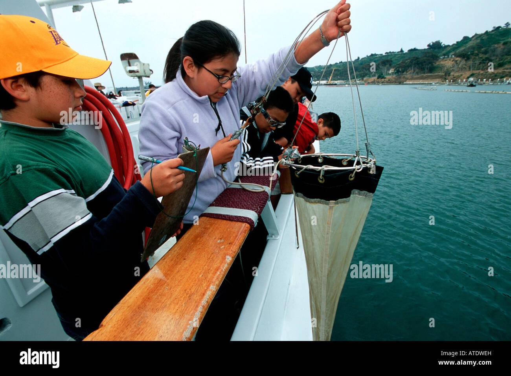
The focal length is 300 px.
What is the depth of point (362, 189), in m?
0.99
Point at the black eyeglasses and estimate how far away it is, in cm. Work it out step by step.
Position in the image: (223, 77)
Edges: (198, 64), (238, 80)
Span in pixels = sqrt((238 - 198)^2 + (80 - 64)^2) = 43 px
Real span ≈ 14.2 cm
Depth = focal length * real span / span in pixels = 300 * 14.2 / 43 = 99.1 cm
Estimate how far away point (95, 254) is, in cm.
62.9
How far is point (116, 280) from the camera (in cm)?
84.0
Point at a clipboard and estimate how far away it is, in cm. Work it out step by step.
Position in the image: (175, 203)
Edges: (141, 262), (206, 147)
Span in pixels = sqrt((206 - 141)^2 + (262 - 147)^2) = 132 px
Real span ≈ 37.6 cm
Depth = focal length * real span / span in pixels = 300 * 37.6 / 132 = 85.5 cm
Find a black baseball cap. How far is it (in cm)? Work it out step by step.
Position in the image: (305, 82)
Edges: (300, 68), (313, 101)
Span in pixels = sqrt((313 - 300)^2 + (101 - 68)^2) = 35 px
Real span ≈ 21.5 cm
Depth = focal length * real span / span in pixels = 300 * 21.5 / 35 = 184.3 cm
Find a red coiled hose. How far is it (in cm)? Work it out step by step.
Position in the image: (115, 139)
Edges: (90, 87), (148, 235)
Span in pixels = sqrt((148 - 90)^2 + (235 - 87)^2) = 159 px
Real span ≈ 79.1 cm
Depth = focal length * real span / span in pixels = 300 * 79.1 / 159 = 149.2 cm
